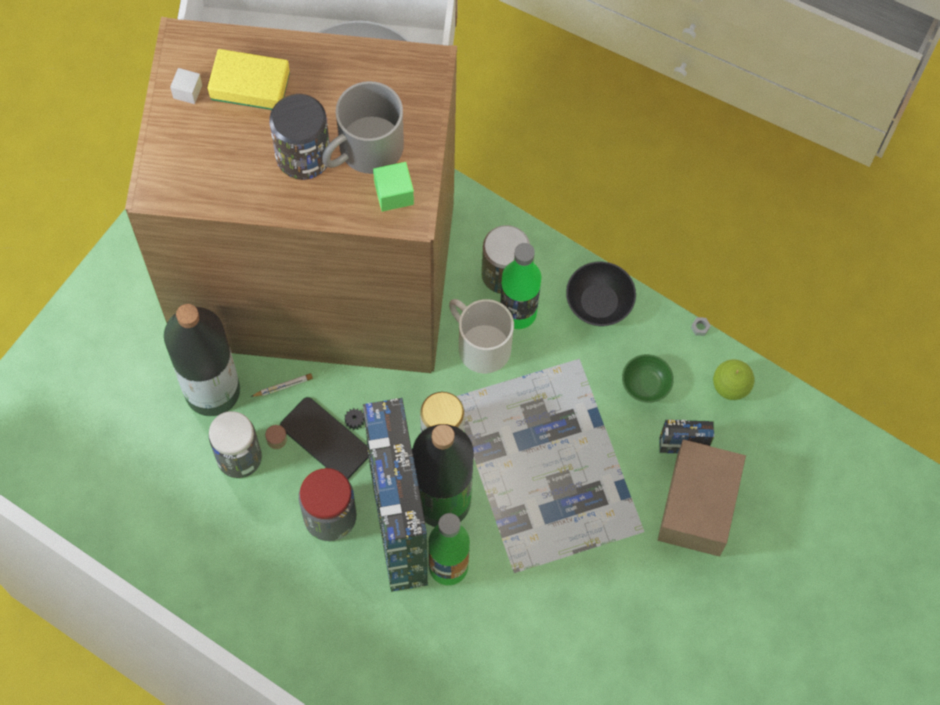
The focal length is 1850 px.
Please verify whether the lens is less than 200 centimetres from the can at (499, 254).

No

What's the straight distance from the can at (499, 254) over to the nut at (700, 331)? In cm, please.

35 centimetres

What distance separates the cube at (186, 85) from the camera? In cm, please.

249 centimetres

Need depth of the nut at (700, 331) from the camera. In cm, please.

293 centimetres

